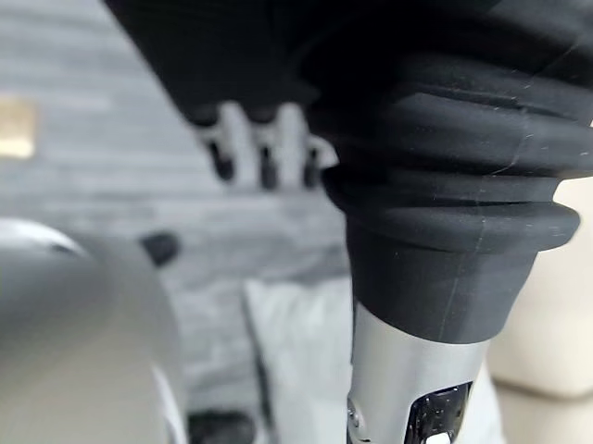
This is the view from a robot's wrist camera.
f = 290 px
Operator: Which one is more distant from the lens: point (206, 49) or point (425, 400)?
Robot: point (425, 400)
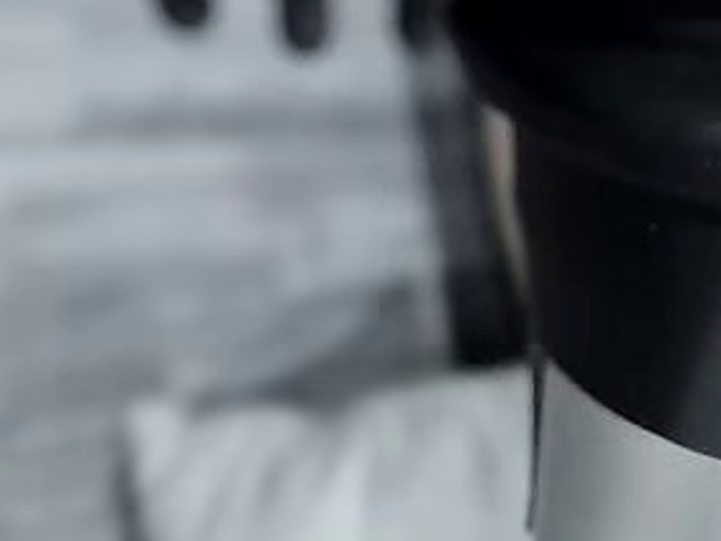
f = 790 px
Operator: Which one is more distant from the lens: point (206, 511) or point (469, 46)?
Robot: point (206, 511)
